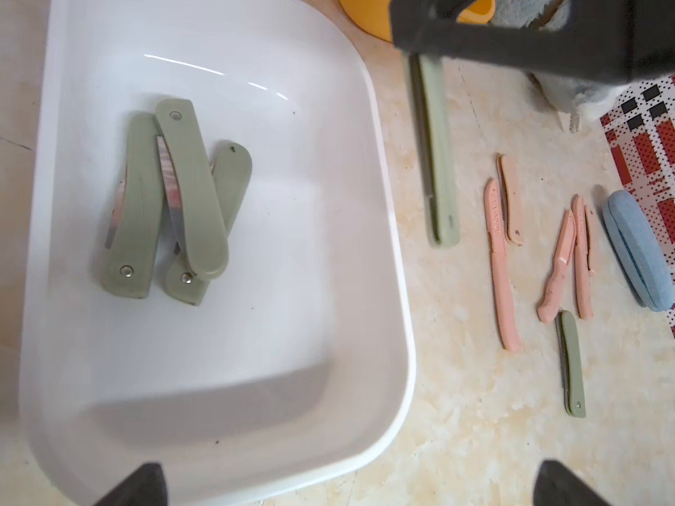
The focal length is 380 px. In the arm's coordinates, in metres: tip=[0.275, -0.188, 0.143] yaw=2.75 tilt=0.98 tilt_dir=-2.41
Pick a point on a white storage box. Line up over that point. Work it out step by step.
White storage box: pixel (270, 486)
Going straight down, the gripper lands at: (211, 454)
Offset right in the picture ~ 0.010 m
Offset up in the picture ~ -0.009 m
Picture right, in the arm's axes = (cos(yaw), sin(yaw)) = (cos(2.75), sin(2.75)) = (-0.924, 0.382)
Picture up, in the arm's axes = (-sin(yaw), cos(yaw)) = (-0.382, -0.924)
Move = offset right * picture right + offset up * picture up = 0.010 * (-0.924, 0.382) + (-0.009) * (-0.382, -0.924) = (-0.006, 0.012) m
New position = tip + move = (0.275, -0.188) + (-0.006, 0.012) = (0.269, -0.176) m
Length of the move = sqrt((-0.006)**2 + 0.012**2) = 0.013 m
Lined up before moving (within 0.02 m)? 0.013 < 0.02, so yes
